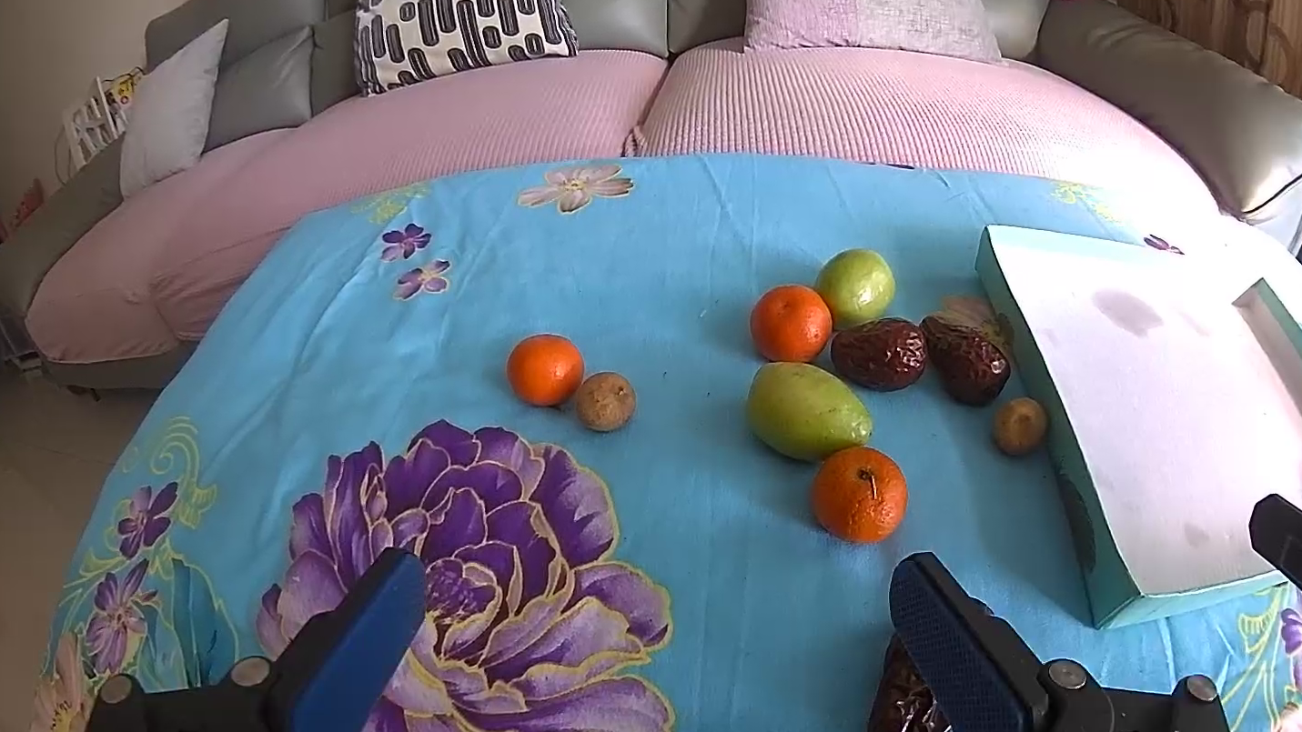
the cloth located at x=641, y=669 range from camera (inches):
6.7
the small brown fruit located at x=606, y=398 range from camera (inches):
9.3
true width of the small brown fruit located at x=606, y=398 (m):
0.026
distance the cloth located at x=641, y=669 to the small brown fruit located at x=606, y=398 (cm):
11.3
